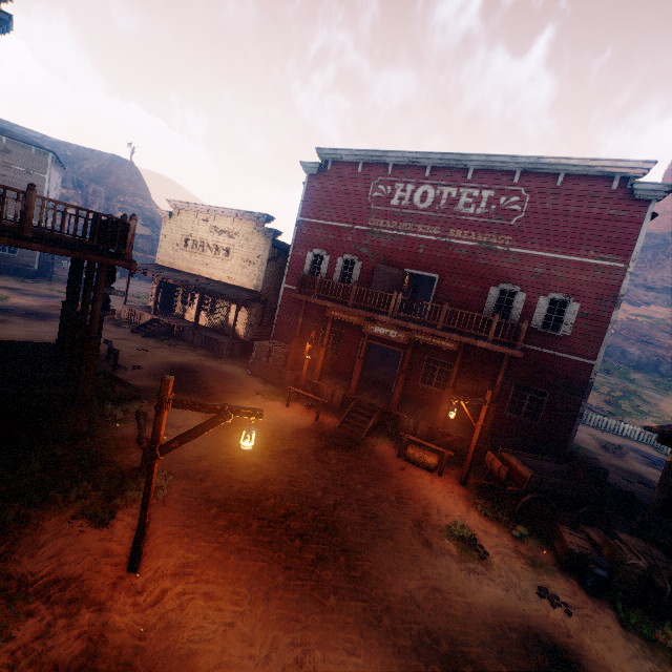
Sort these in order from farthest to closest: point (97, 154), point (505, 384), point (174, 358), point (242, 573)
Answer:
1. point (97, 154)
2. point (174, 358)
3. point (505, 384)
4. point (242, 573)

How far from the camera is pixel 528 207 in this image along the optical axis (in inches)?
581

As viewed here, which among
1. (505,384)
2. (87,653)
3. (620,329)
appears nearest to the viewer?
(87,653)

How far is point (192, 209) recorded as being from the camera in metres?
23.2

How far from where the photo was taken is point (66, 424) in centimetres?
853

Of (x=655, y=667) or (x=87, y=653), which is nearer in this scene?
(x=87, y=653)

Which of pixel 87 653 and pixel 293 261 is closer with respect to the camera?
pixel 87 653

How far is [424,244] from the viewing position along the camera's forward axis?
1667 centimetres

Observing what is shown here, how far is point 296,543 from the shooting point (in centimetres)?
708

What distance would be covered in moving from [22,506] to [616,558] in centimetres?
1262

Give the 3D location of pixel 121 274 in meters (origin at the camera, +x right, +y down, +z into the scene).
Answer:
(-29.16, -8.34, 45.62)

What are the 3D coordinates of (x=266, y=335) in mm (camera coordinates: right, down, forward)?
(-4721, -35, 22719)

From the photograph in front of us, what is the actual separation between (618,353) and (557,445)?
3669 cm

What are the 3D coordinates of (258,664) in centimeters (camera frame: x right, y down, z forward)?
(-109, 463, 474)

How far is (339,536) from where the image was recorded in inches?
300

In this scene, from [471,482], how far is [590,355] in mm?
7441

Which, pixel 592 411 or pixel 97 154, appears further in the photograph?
pixel 97 154

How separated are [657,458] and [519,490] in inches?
764

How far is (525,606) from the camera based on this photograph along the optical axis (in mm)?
6898

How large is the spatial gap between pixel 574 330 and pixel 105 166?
81856mm

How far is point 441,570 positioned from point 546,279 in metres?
12.4

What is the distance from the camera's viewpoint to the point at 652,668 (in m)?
6.19

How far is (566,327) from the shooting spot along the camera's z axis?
14133mm
